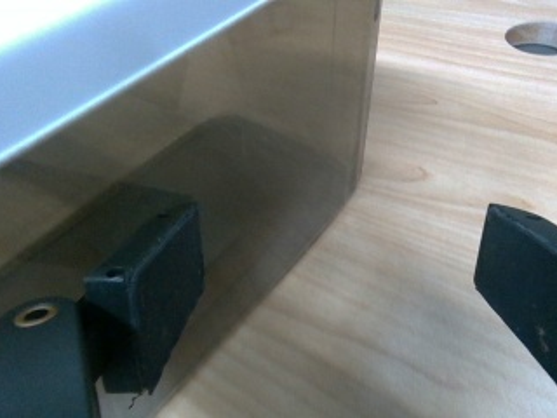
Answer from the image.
Query: Is the gap between the camera and the surface at (321,128) smaller than 6 centimetres? True or false?
Result: False
Query: How far off is the surface at (552,232) from whoever took this picture? Tell me briefly.
Result: The surface at (552,232) sits about 7.8 centimetres away.
Query: What's the camera depth reading for the surface at (303,323)? Tell me briefly.
Result: Estimated at 15.5 centimetres.
Query: how much deeper in the frame is the surface at (303,166) than the surface at (21,251)
Tell me briefly.
Result: 7.8 centimetres farther.
Query: Guess how far the surface at (418,208) is from the lens. Tell me briefly.
Result: It's roughly 18.2 centimetres from the lens.
Query: What's the distance from my viewpoint to the surface at (63,281)? Tell me briefly.
Result: 7.8 centimetres, roughly.
Query: Using depth, how far is the surface at (552,232) from the surface at (303,166)? Tell me briefly.
Result: Estimated: 8.9 centimetres.
